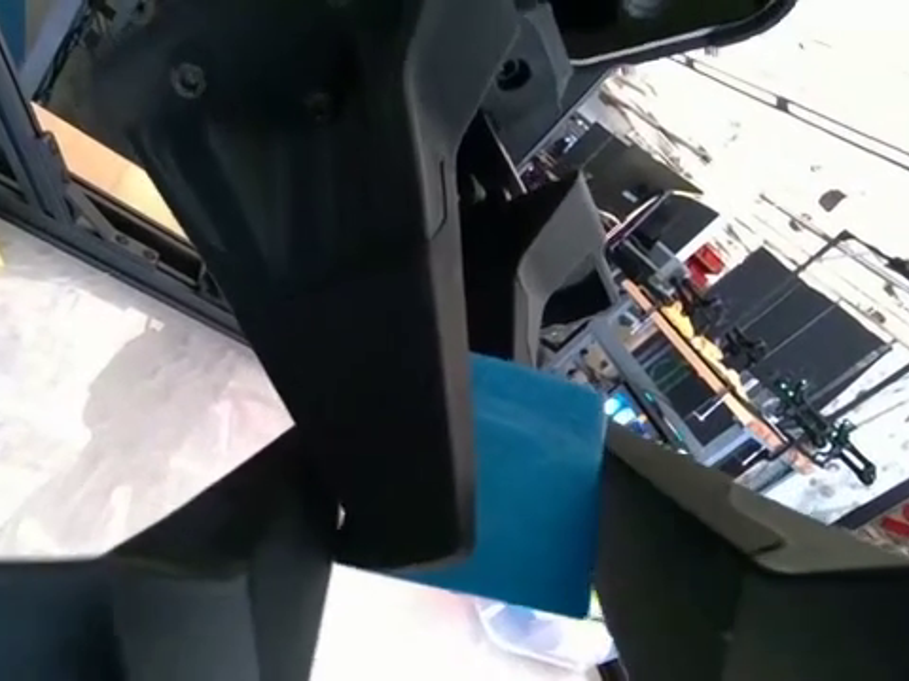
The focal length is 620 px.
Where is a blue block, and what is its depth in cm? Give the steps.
Position in the image: (540, 415)
Edge pixels: (490, 598), (547, 374)
Apparent size = sqrt((547 - 490)^2 + (598 - 374)^2) = 231 px
Physical size: about 3.0 cm
Depth = focal length * physical size / apparent size = 620 * 3.0 / 231 = 8.1 cm
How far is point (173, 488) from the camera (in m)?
0.34
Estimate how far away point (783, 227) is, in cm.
389.5
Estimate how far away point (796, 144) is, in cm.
396.5
